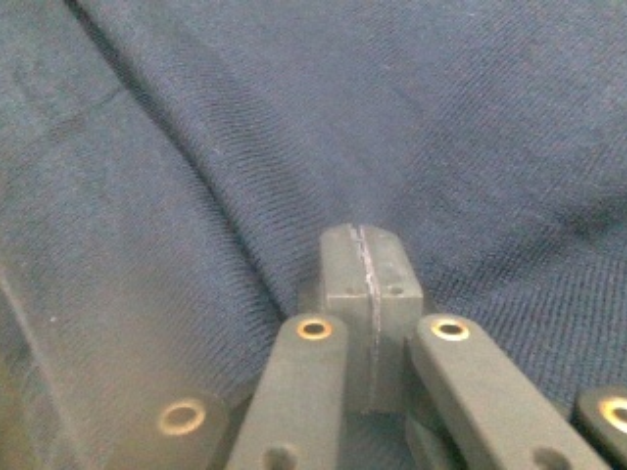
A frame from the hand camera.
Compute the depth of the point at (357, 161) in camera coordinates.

~15.0 cm

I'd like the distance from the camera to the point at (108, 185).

~14.8 cm

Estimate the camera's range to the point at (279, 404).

~5.7 cm

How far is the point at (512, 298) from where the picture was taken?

~10.7 cm

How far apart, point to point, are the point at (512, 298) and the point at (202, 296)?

~7.9 cm

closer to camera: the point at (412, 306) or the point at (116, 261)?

the point at (412, 306)

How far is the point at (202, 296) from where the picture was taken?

~11.1 cm

